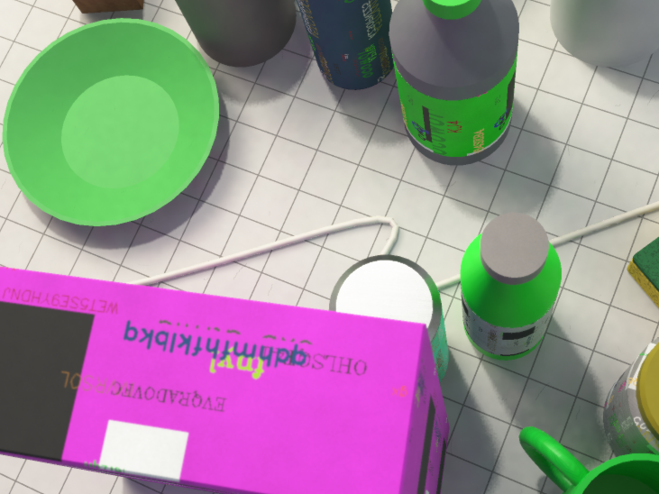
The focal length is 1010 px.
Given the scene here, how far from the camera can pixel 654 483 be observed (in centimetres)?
53.1

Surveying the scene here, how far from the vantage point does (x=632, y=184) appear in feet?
1.982

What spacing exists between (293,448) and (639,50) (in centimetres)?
40.9

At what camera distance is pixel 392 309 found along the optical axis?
1.528 feet

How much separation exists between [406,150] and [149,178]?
16.5 cm

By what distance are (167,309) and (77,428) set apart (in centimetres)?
4.5

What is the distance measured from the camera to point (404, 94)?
0.560 m

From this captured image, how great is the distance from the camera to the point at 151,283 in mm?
626

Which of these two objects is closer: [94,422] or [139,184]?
[94,422]

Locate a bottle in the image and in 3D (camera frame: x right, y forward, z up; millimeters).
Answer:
(455, 65), at (64, 507, 92)

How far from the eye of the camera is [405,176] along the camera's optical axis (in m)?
0.626

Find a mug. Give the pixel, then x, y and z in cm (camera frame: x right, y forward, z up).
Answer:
(616,486), at (15.8, 55.4, -13.2)

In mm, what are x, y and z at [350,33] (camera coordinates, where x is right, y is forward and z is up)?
(12, 572, 121)

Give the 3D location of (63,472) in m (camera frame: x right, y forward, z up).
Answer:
(-0.159, 0.603, -0.135)

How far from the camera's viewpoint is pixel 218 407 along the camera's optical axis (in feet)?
1.003

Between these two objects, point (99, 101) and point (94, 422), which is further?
point (99, 101)

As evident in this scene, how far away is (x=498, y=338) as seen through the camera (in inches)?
20.71

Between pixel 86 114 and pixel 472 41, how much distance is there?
285 mm

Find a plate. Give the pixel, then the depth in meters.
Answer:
(110,122), 0.660 meters
